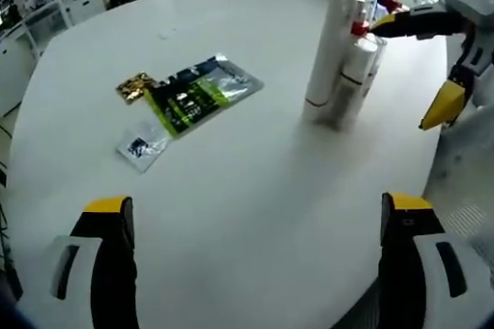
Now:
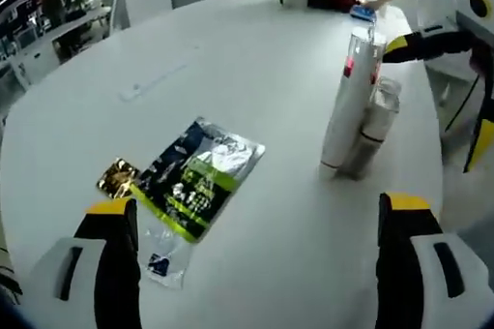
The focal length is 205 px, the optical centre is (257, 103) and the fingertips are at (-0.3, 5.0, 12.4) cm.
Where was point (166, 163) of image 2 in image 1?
[180, 78]
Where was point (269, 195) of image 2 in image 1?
[253, 118]
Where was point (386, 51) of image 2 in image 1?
[377, 24]
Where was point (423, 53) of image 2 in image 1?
[413, 31]
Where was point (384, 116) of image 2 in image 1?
[363, 60]
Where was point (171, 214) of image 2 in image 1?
[167, 113]
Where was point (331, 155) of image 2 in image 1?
[312, 92]
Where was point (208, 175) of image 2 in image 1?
[209, 92]
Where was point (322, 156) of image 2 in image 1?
[306, 94]
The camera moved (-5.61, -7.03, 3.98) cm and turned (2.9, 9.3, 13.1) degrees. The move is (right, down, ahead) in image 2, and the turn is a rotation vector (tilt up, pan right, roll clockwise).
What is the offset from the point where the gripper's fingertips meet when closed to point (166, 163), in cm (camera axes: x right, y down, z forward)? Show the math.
In image 1: (180, 78)
Lens distortion: too large to triangulate
Estimated depth ≈ 25.4 cm
Right of the camera ≈ -12.5 cm
Down from the camera ≈ 8.2 cm
Offset = (right, down, depth) − fingertips = (-12.5, 8.2, 25.4) − (-0.3, 5.0, 12.4) = (-12.2, 3.2, 13.0) cm
Between the fingers? no
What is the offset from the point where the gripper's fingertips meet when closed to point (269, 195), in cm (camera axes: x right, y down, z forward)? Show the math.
In image 1: (253, 118)
Lens distortion: too large to triangulate
Estimated depth ≈ 22.5 cm
Right of the camera ≈ 1.3 cm
Down from the camera ≈ 10.9 cm
Offset = (right, down, depth) − fingertips = (1.3, 10.9, 22.5) − (-0.3, 5.0, 12.4) = (1.6, 5.9, 10.1) cm
Between the fingers? no
